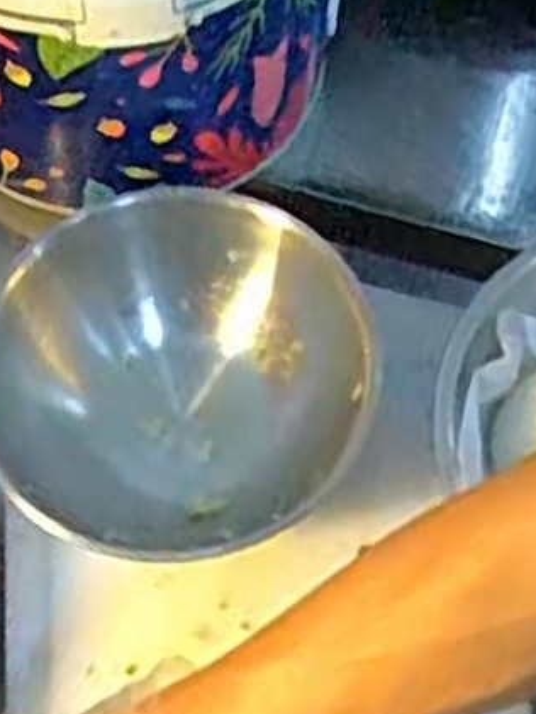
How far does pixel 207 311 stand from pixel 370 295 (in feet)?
0.32

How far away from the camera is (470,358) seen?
24.73 inches

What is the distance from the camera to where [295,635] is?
45.2cm

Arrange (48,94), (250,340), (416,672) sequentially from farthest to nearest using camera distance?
(250,340) > (48,94) > (416,672)

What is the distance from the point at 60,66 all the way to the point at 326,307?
0.18 metres

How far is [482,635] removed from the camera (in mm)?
403

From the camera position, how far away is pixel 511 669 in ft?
1.32

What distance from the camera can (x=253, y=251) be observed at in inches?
25.08

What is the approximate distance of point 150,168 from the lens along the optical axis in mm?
657

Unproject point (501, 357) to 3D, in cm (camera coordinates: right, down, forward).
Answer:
(11.5, -0.1, 61.7)

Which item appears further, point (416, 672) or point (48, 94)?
point (48, 94)

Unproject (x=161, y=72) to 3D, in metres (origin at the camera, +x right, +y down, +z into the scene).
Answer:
(-0.051, -0.138, 0.575)

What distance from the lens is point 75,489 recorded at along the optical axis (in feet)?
1.93

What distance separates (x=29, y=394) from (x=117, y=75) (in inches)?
6.27

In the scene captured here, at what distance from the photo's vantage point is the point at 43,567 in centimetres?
64.4

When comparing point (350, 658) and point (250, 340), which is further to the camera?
point (250, 340)

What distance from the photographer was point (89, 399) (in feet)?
2.02

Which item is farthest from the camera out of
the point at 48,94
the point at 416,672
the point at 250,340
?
the point at 250,340

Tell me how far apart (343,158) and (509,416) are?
0.721 feet

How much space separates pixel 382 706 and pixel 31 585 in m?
0.27

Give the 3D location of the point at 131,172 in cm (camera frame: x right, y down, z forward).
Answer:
(-7.6, -10.3, 66.5)

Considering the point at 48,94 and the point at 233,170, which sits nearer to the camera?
the point at 48,94

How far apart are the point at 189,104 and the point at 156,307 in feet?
0.35
